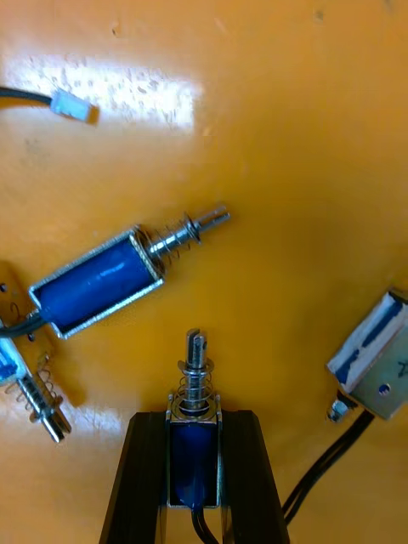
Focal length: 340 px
is the surface at (246, 252) closer than 200 millimeters to the camera
Write 1 for yes and 0 for no. 1
Roughly how much farther back than the surface at (247, 433) is the surface at (320, 508), in mm? roughly 22 millimeters
From the surface at (318, 326), how far is the surface at (320, 508), in mm? roughly 66 millimeters
